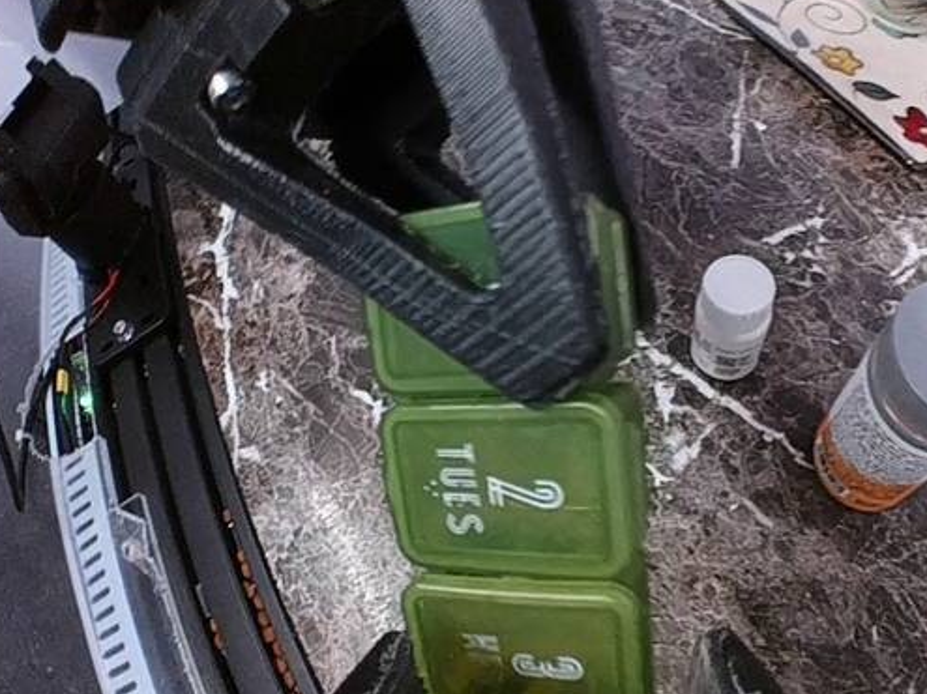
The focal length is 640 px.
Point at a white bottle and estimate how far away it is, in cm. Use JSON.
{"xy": [733, 315], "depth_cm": 24.4}
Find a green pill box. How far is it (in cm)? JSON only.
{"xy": [555, 653], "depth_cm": 9.6}
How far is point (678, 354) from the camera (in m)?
0.300
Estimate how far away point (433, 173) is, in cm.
12.9
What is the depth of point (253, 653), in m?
0.252
